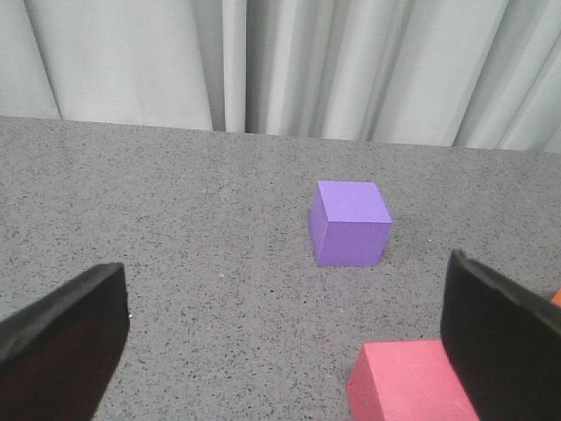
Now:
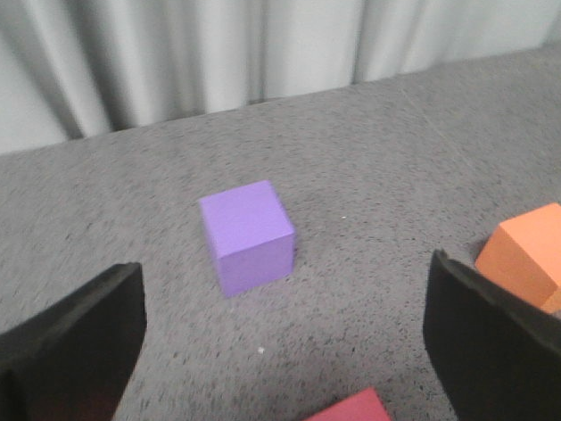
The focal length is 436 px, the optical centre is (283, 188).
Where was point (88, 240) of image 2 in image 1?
[217, 198]
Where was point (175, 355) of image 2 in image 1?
[271, 290]
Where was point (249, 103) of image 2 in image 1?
[358, 140]
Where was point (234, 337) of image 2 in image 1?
[320, 295]
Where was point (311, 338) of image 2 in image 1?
[385, 316]
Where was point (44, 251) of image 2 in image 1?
[183, 196]
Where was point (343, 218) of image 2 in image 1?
[429, 240]
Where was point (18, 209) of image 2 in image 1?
[169, 164]
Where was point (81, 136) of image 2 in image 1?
[224, 130]
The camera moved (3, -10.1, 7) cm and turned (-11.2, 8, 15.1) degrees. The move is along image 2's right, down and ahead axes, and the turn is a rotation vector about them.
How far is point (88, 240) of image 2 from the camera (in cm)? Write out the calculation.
In image 1: (217, 198)
Lens distortion: small
Corrected for the turn = (217, 198) rotated by (11.2, -8, -15.1) degrees = (146, 138)
Parallax in y = 138 - 240 = -102 px
Pixels from centre = 138 - 188 = -50 px
Depth = (focal length · move down - pixels from centre · move ahead) / parallax = (436 · (-10.1) - (-50) · 7) / (-102) = (-4403.6 - (-350)) / (-102) = -4053.6 / (-102) = 39.7 cm
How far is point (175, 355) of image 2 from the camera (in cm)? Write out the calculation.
In image 1: (271, 290)
Lens distortion: small
Corrected for the turn = (271, 290) rotated by (11.2, -8, -15.1) degrees = (227, 212)
Parallax in y = 212 - 355 = -143 px
Pixels from centre = 212 - 188 = 24 px
Depth = (focal length · move down - pixels from centre · move ahead) / parallax = (436 · (-10.1) - 24 · 7) / (-143) = (-4403.6 - 168) / (-143) = -4571.6 / (-143) = 32.0 cm
